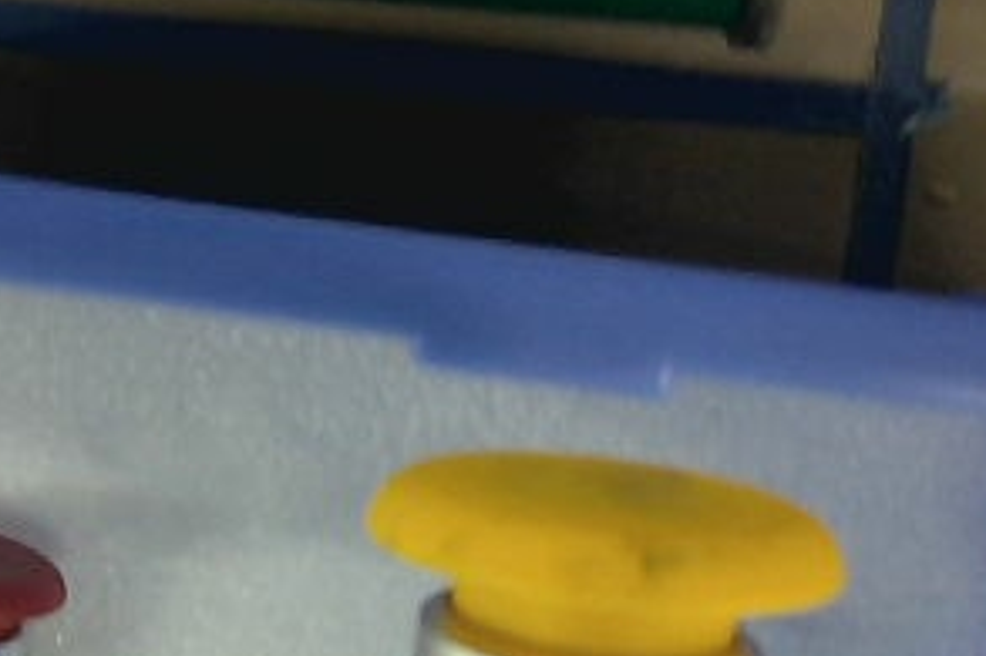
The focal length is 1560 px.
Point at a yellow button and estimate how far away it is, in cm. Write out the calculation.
Pixel: (583, 560)
Edge pixels: (372, 533), (829, 599)
Size in pixels = √((829 − 372)² + (599 − 533)²) = 462 px
Physical size ≈ 3.9 cm
Distance = focal length × physical size / size in pixels = 1560 × 3.9 / 462 = 13.2 cm
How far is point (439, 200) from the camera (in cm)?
30.9
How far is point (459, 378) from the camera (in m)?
0.29
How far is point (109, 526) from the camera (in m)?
0.29
